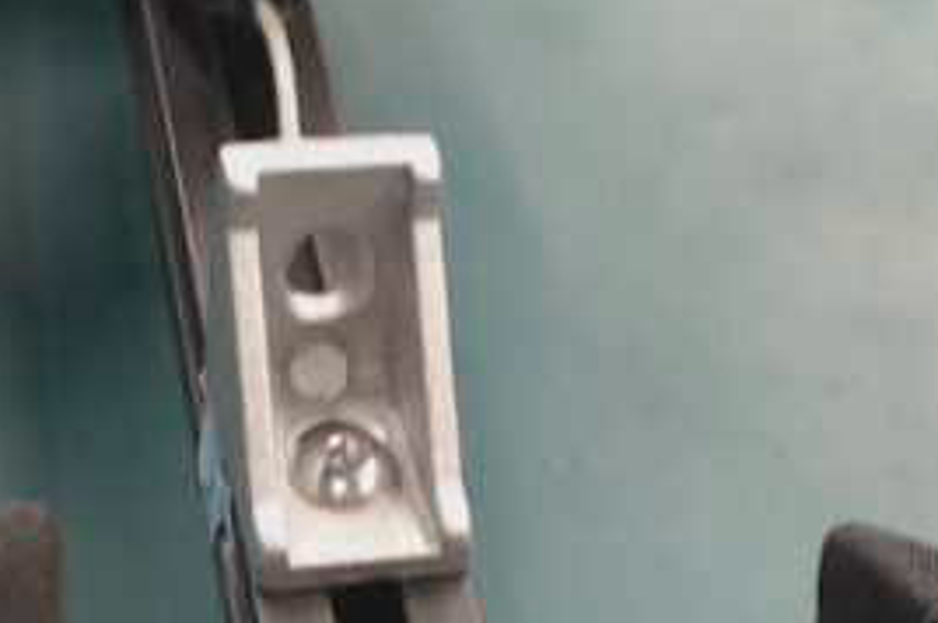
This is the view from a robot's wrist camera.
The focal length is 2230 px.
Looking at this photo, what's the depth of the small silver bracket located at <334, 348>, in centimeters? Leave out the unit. 20.0
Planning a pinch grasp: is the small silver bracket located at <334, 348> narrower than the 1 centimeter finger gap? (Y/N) N.
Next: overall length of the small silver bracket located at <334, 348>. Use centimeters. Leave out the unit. 3.8
